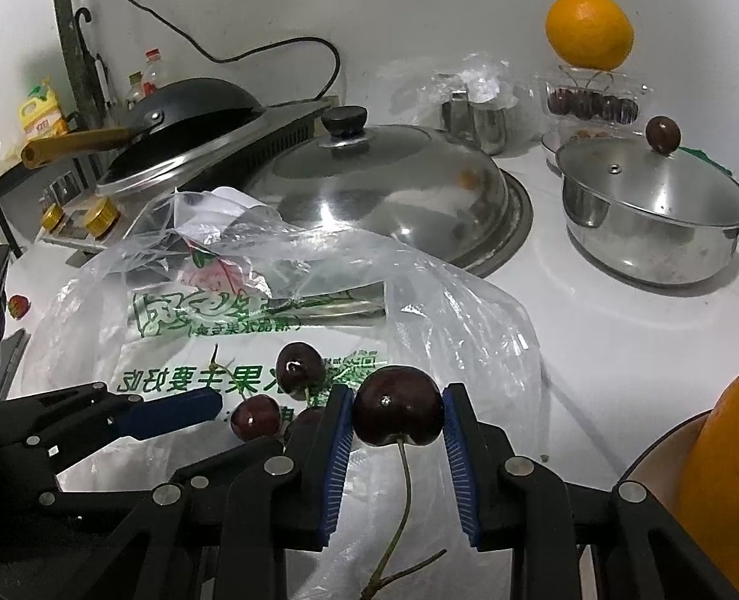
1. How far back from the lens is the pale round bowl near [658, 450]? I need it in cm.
Approximately 10.5 centimetres.
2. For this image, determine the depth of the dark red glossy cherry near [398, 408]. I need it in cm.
About 11.0 centimetres from the camera.
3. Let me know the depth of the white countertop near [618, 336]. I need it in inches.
About 7.6 inches.
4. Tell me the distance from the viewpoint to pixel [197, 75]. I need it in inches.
That's 26.3 inches.
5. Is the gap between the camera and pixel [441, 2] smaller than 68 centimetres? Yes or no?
yes
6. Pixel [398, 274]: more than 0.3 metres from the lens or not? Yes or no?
no
